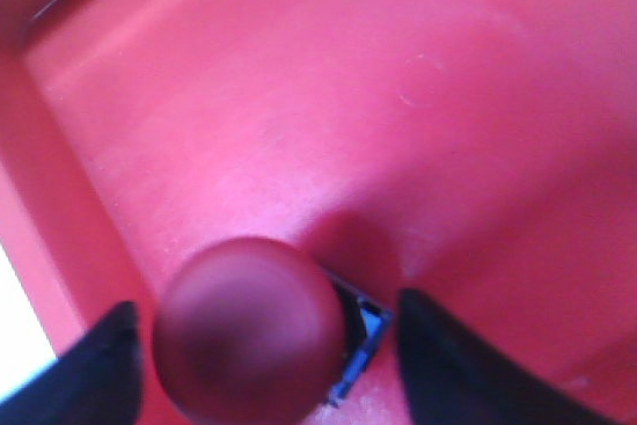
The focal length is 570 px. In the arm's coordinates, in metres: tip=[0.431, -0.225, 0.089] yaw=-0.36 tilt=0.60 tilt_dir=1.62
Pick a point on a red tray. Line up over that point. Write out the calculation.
Red tray: at (398, 97)
Spot straight below the gripper: (277, 339)
Gap right in the picture ≈ 0.024 m
Gap up in the picture ≈ 0.069 m
Picture right, in the arm's axes = (cos(yaw), sin(yaw)) = (cos(-0.36), sin(-0.36)) = (0.936, -0.352)
Picture up, in the arm's axes = (-sin(yaw), cos(yaw)) = (0.352, 0.936)
Move = gap right * picture right + gap up * picture up = 0.024 * (0.936, -0.352) + 0.069 * (0.352, 0.936) = (0.047, 0.056) m
New position = tip + move = (0.431, -0.225) + (0.047, 0.056) = (0.478, -0.169) m
Length of the move = sqrt(0.047^2 + 0.056^2) = 0.073 m
Lined up to begin with (within 0.02 m)? 0.073 >= 0.02, so no
